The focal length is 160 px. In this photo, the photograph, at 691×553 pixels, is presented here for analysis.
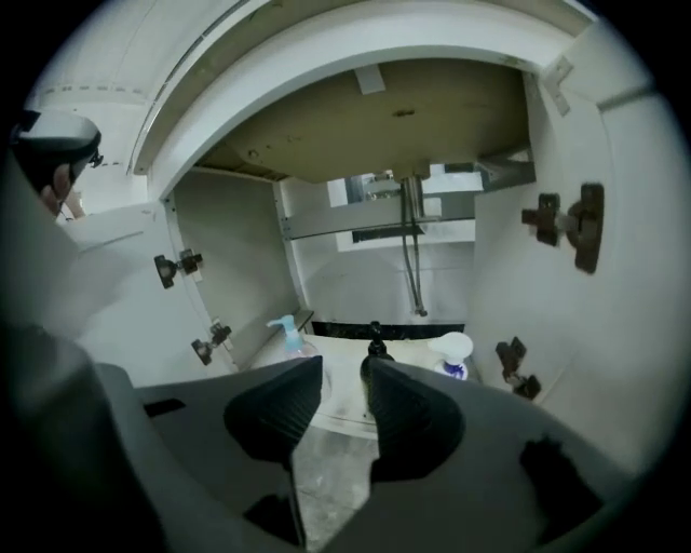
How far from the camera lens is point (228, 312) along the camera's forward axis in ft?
1.151

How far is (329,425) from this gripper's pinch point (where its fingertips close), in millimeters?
251

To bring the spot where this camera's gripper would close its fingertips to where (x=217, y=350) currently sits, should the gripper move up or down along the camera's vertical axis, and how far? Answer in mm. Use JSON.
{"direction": "down", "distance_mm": 118}

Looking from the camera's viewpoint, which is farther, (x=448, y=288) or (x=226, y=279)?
(x=448, y=288)

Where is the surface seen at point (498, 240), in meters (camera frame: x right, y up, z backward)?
(0.232, 0.056, -0.196)

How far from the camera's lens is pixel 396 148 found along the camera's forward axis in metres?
0.220

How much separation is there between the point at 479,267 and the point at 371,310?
1.486ft

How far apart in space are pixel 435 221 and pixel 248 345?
25.76 inches

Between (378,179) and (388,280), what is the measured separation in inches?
19.53

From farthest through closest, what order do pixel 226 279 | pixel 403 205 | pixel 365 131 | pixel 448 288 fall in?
pixel 448 288
pixel 403 205
pixel 226 279
pixel 365 131

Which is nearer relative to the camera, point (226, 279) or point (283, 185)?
point (226, 279)

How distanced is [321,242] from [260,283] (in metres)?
0.266

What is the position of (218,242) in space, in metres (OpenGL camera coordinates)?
(-0.320, 0.084, -0.333)

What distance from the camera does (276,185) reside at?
537 millimetres

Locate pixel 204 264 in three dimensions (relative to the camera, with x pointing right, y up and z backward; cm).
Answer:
(-32.7, 2.8, -29.6)

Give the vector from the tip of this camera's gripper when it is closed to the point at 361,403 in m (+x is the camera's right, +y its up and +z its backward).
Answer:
(0.030, -0.189, -0.156)

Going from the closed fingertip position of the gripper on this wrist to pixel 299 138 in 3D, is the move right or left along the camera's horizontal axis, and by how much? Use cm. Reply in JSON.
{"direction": "left", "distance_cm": 5.7}

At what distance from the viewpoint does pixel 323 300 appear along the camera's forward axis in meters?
0.706

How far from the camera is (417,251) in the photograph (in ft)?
1.480

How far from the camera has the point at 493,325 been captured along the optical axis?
0.214 metres

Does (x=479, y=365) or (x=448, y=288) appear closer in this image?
(x=479, y=365)

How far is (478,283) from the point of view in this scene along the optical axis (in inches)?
10.85

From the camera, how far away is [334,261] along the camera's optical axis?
626 millimetres

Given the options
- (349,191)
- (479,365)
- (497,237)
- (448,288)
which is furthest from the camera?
(349,191)

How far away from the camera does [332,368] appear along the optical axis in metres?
0.352

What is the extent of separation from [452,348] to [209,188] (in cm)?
55.9

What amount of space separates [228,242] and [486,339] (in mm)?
617
